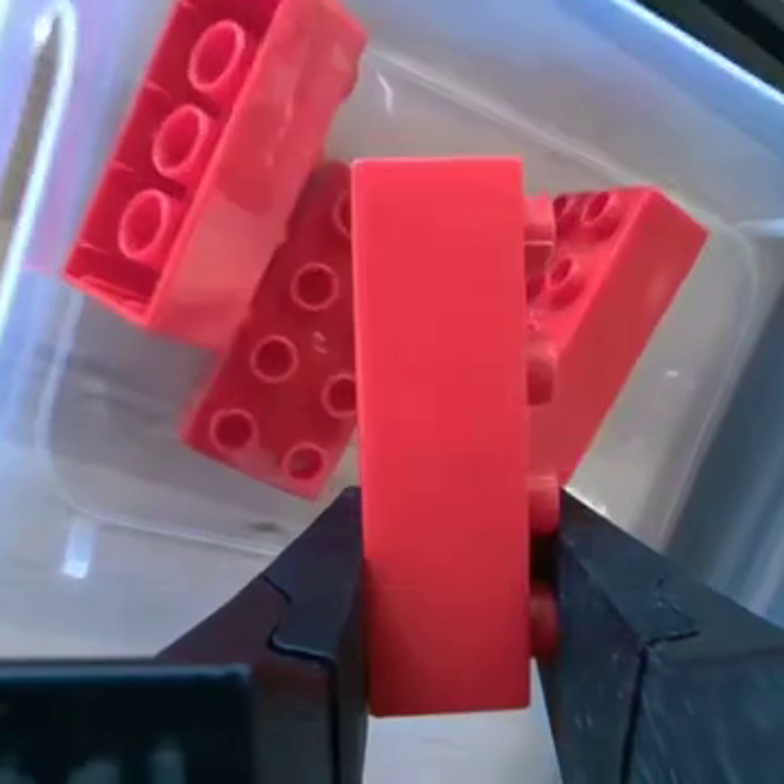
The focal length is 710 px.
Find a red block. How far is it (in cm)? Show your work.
Position in the image: (251, 68)
Opposite edges: (129, 117), (300, 189)
Size in pixels = sqrt((300 - 129)^2 + (189 - 117)^2) = 186 px
Real size: about 3.3 cm
Depth = focal length * real size / size in pixels = 710 * 3.3 / 186 = 12.6 cm
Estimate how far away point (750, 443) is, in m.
0.209
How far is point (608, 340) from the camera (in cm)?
14.8
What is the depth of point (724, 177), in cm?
18.1
